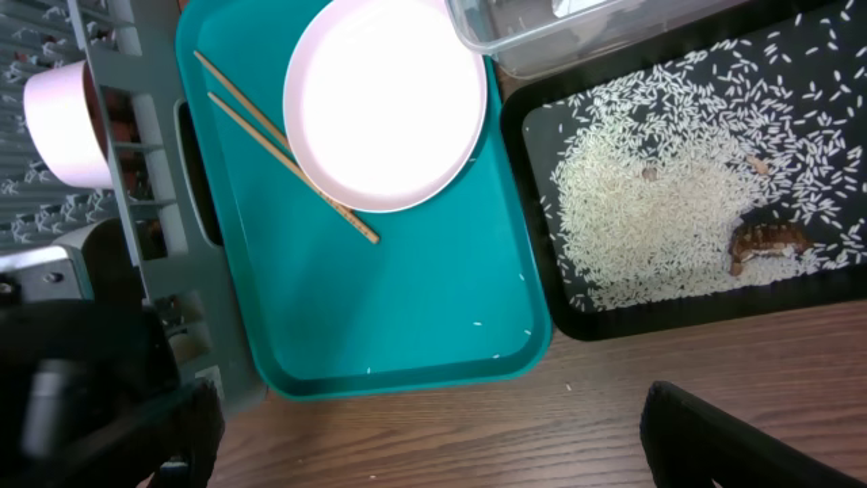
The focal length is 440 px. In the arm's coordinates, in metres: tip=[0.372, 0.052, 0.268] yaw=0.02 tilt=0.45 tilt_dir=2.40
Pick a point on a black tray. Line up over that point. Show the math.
Black tray: pixel (832, 286)
Spot straight below the gripper: (542, 248)
Offset right in the image ≈ 0.182 m
Offset up in the image ≈ -0.016 m
Image right, in the arm's axes = (cos(yaw), sin(yaw)) = (cos(0.02), sin(0.02)) = (1.000, 0.020)
Image up, in the arm's axes = (-sin(yaw), cos(yaw)) = (-0.020, 1.000)
Move = offset right × image right + offset up × image up = 0.182 × (1.000, 0.020) + (-0.016) × (-0.020, 1.000) = (0.182, -0.012) m
Target = tip + move = (0.372, 0.052) + (0.182, -0.012) = (0.554, 0.040) m
Distance to move = √(0.182² + (-0.012)²) = 0.182 m
Lined up already (within 0.02 m)? 0.182 ≥ 0.02, so no
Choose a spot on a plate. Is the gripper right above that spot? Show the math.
Plate: pixel (386, 87)
Spot straight below the gripper: (542, 248)
Offset right in the image ≈ -0.135 m
Offset up in the image ≈ 0.132 m
Image right, in the arm's axes = (cos(yaw), sin(yaw)) = (cos(0.02), sin(0.02)) = (1.000, 0.020)
Image up, in the arm's axes = (-sin(yaw), cos(yaw)) = (-0.020, 1.000)
Move = offset right × image right + offset up × image up = -0.135 × (1.000, 0.020) + 0.132 × (-0.020, 1.000) = (-0.138, 0.129) m
Target = tip + move = (0.372, 0.052) + (-0.138, 0.129) = (0.234, 0.181) m
Distance to move = √((-0.138)² + 0.129²) = 0.189 m
Lined up (within 0.02 m)? 0.189 ≥ 0.02, so no
